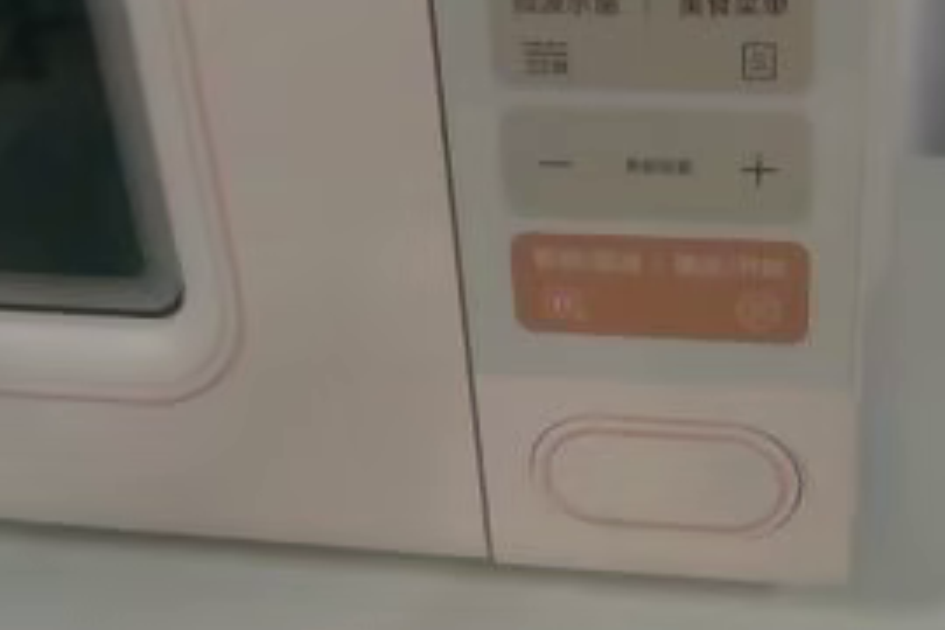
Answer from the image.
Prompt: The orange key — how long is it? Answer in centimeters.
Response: 6 centimeters

